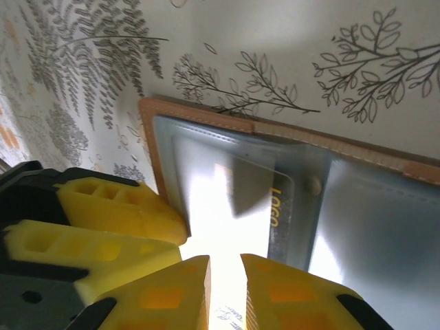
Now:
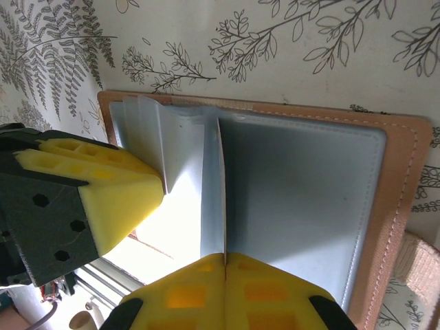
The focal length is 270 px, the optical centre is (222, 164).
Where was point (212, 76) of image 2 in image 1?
[313, 108]
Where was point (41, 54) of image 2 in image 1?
[73, 54]
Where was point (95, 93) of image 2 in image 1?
[135, 106]
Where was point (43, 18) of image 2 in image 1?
[75, 10]
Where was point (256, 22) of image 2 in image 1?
[418, 31]
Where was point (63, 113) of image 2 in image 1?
[98, 123]
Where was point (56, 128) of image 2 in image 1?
[90, 139]
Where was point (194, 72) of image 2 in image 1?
[283, 98]
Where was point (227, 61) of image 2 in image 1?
[344, 89]
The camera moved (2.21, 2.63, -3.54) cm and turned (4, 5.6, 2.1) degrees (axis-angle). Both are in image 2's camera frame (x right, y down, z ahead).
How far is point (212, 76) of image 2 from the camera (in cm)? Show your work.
In image 1: (313, 108)
Lens distortion: small
Corrected for the turn = (313, 108) rotated by (-4, -5.6, -2.1) degrees = (282, 126)
Disparity in x = 282 - 212 = 70 px
Pixels from centre = 282 - 222 = 60 px
Depth = (focal length * move right - pixels from centre * move ahead) / disparity = (270 * 2.21 - 60 * (-3.54)) / 70 = (596.7 - (-212.4)) / 70 = 809.1 / 70 = 11.6 cm
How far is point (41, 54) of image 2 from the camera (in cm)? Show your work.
In image 1: (73, 54)
Lens distortion: small
Corrected for the turn = (73, 54) rotated by (-4, -5.6, -2.1) degrees = (37, 76)
Disparity in y = 76 - 54 = 22 px
Pixels from centre = 76 - 164 = -88 px
Depth = (focal length * move down - pixels from centre * move ahead) / disparity = (270 * 2.63 - (-88) * (-3.54)) / 22 = (710.1 - 311.52) / 22 = 398.58 / 22 = 18.1 cm
